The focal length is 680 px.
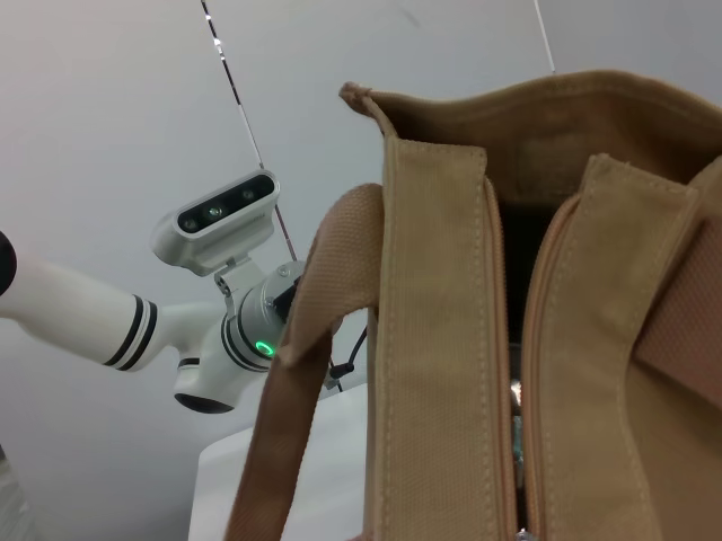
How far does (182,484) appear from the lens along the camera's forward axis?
2.861 feet

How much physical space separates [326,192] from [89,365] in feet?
1.167

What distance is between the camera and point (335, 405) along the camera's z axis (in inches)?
34.32

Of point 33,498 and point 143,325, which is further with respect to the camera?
point 33,498

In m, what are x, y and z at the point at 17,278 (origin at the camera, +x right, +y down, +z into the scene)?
(-0.242, 0.005, 0.475)

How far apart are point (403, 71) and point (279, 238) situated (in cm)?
26.7

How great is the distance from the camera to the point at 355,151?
0.877 metres

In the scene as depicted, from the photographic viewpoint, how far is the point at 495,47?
35.67 inches

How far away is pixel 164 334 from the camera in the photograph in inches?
20.71

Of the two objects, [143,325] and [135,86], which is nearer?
[143,325]

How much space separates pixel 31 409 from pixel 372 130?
535 mm

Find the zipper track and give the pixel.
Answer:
(503, 373)

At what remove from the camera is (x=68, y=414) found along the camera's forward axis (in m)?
0.824

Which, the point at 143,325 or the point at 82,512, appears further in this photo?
the point at 82,512

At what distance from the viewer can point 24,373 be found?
0.804 metres

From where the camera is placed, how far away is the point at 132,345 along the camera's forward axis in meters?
0.515

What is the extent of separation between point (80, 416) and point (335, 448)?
32.0 cm

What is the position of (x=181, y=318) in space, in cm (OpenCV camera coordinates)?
(-14.5, 3.6, 53.0)
